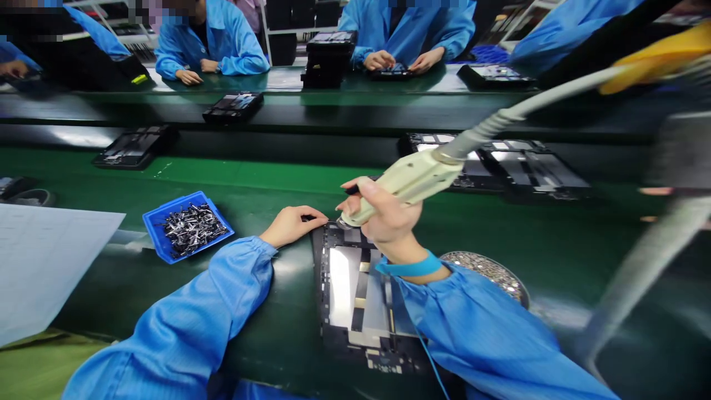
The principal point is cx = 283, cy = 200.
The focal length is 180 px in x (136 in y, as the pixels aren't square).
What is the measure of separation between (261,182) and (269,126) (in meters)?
0.594

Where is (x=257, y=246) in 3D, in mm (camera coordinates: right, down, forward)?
(-39, 92, 264)

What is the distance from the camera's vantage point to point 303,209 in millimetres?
311

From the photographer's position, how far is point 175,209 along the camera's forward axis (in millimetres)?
361

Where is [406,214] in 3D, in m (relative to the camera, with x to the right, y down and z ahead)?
(0.112, 0.017, 0.159)

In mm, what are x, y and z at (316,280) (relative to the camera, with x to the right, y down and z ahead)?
(53, 169, 280)

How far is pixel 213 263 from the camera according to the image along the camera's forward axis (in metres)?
0.257

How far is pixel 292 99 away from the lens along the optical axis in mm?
795

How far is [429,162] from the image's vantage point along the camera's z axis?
12.2cm

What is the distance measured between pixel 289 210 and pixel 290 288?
180mm

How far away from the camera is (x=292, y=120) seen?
2.793 ft

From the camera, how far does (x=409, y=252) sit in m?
0.184

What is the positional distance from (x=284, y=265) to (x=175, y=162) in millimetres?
487

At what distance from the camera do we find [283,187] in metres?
0.396

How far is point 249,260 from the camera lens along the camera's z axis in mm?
245
